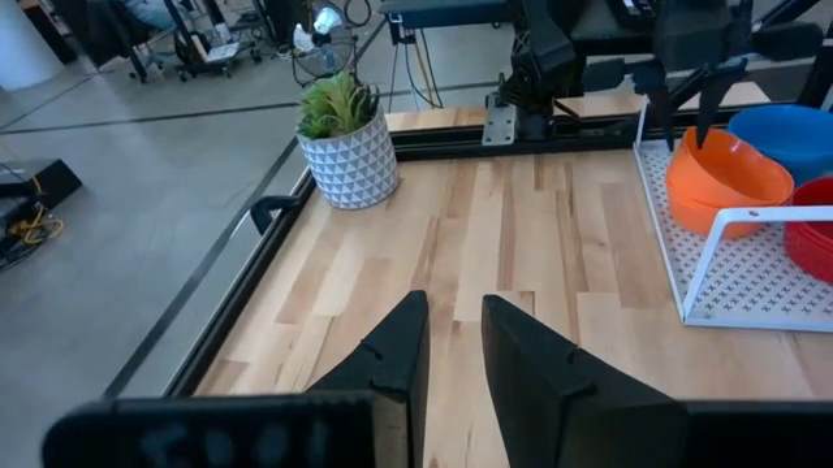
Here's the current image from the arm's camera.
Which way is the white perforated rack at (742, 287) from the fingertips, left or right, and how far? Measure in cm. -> right 31.4 centimetres
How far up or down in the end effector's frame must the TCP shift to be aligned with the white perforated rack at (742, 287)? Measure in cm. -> down 13.6 centimetres
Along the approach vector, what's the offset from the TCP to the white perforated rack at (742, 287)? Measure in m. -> 0.283 metres
